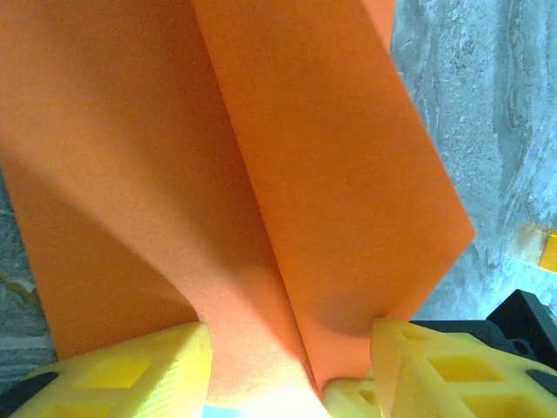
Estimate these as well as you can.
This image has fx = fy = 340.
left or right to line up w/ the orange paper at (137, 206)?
left
